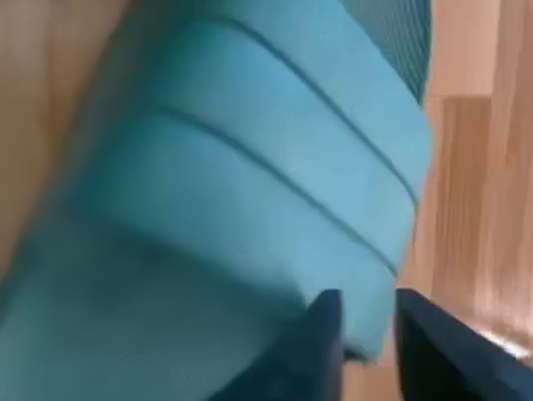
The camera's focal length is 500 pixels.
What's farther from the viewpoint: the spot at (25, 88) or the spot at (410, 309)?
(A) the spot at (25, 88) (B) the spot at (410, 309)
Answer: (A) the spot at (25, 88)
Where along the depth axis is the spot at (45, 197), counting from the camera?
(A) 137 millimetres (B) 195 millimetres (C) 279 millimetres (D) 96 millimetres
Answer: (A) 137 millimetres
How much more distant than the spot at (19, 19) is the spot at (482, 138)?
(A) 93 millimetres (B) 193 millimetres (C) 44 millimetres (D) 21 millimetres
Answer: (A) 93 millimetres
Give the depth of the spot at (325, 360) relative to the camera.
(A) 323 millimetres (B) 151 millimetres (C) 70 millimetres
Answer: (C) 70 millimetres
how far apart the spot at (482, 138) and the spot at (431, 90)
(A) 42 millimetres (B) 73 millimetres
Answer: (A) 42 millimetres
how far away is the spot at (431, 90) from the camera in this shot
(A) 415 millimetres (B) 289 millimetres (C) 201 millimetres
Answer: (C) 201 millimetres
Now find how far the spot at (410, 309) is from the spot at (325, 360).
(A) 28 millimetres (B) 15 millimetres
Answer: (A) 28 millimetres
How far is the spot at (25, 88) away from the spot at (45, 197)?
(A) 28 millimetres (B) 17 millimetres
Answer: (A) 28 millimetres
